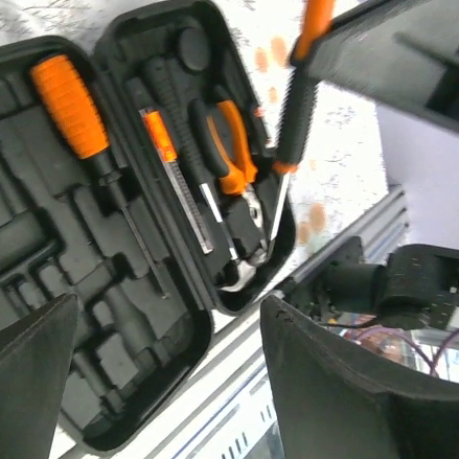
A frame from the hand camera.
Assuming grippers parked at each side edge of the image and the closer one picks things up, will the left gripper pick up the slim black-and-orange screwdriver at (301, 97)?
no
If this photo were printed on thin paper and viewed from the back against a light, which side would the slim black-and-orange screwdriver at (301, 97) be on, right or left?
left
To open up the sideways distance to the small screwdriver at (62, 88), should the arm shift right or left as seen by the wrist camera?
right
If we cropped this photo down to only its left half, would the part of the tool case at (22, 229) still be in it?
yes
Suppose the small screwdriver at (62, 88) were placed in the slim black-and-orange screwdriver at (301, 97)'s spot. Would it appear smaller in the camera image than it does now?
no
